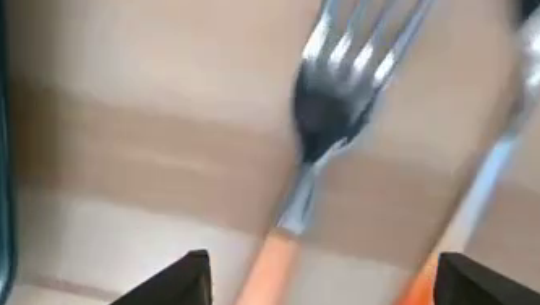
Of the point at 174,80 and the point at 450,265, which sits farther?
the point at 174,80

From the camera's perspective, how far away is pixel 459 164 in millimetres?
157

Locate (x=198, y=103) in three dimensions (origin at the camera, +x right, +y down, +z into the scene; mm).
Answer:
(-21, -14, 155)

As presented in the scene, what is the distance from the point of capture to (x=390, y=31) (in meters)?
0.141

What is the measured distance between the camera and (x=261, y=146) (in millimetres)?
160

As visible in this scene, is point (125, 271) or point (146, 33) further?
point (125, 271)

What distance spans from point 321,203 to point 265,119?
0.111 feet

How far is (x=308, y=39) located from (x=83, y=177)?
0.278 feet

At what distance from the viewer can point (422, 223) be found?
6.62 inches

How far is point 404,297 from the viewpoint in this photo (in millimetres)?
183

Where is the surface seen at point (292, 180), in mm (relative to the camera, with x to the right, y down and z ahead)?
(7, 9, 165)

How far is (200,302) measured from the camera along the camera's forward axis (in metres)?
0.091

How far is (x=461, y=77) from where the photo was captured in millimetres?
145

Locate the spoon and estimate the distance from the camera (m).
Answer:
[529, 68], 0.142 m

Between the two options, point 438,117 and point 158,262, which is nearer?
point 438,117

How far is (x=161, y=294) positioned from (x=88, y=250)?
0.376ft

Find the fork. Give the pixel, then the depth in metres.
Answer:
[310, 148], 0.159 metres

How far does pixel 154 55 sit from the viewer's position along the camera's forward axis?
0.150 metres

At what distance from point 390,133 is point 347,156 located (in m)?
0.014
